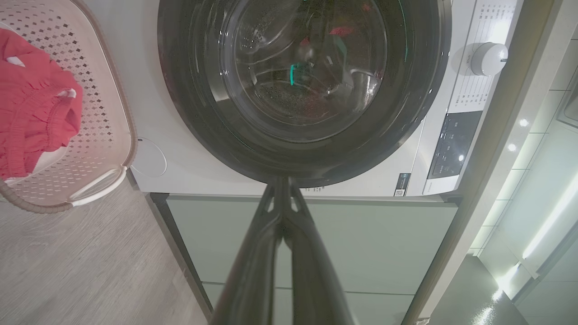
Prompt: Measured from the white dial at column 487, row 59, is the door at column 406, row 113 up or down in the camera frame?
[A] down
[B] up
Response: A

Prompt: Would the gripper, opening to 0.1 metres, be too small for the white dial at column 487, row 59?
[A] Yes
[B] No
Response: B

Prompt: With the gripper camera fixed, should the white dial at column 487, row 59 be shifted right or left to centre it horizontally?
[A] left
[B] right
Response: A

